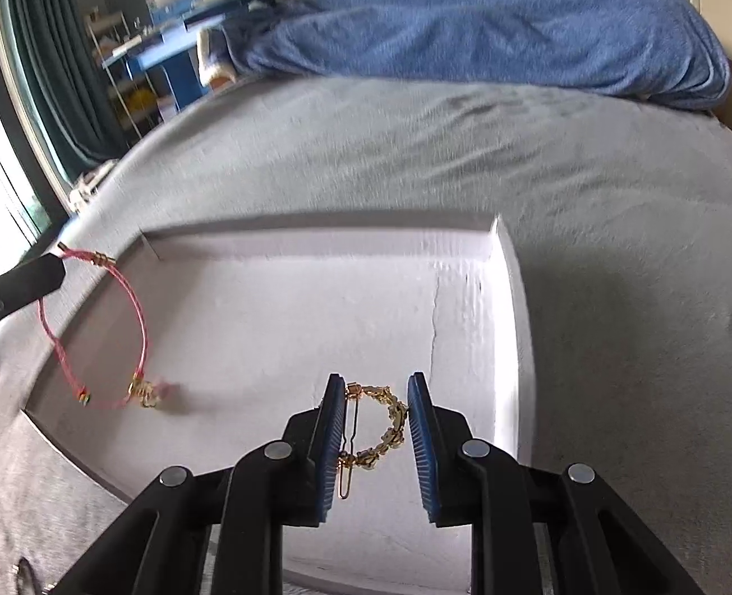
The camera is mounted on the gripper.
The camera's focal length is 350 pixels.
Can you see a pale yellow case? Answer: Nope.
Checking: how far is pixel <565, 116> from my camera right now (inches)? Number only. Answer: 15.5
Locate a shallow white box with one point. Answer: <506, 293>
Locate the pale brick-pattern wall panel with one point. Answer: Not in this picture.
